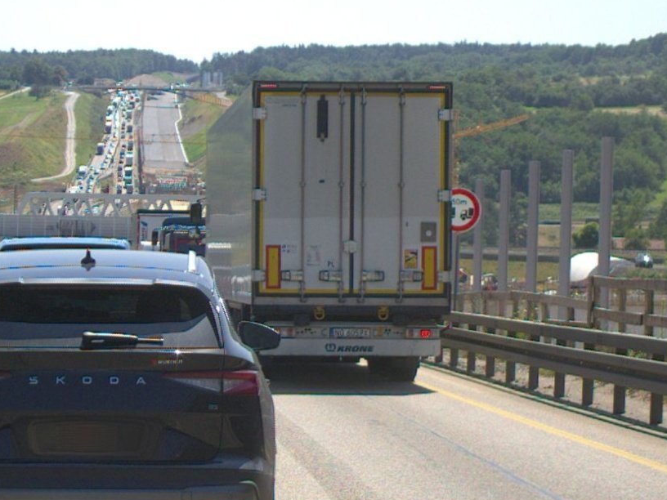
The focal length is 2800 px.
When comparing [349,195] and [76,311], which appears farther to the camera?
[349,195]

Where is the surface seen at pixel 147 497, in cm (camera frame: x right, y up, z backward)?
(-82, -109, -1234)

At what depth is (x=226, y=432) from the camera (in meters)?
12.5

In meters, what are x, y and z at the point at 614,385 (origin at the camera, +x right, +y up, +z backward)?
(3.27, -1.57, -32.95)

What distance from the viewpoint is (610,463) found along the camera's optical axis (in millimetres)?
22521

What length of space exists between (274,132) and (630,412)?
7311mm

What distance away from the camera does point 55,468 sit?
40.8 feet

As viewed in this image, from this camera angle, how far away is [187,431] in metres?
12.4

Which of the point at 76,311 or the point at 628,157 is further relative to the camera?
the point at 628,157

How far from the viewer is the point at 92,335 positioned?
12.5 metres

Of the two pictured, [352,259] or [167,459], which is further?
[352,259]

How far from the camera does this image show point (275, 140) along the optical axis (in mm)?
35980

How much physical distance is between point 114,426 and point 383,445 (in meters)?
12.0

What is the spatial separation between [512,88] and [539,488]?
16792mm

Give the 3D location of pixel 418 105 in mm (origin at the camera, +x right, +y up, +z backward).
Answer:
(1099, 1846, -36249)

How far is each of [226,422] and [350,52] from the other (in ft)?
78.7

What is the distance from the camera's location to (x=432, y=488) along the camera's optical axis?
19.6 m

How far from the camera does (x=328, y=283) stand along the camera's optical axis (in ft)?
118

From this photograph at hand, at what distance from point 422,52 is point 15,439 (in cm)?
2410

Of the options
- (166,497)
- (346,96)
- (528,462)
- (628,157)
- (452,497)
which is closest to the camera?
(166,497)

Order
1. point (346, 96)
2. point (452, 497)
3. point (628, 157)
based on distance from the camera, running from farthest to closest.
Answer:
1. point (628, 157)
2. point (346, 96)
3. point (452, 497)

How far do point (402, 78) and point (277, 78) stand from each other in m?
1.62

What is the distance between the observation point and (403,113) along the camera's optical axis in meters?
36.2
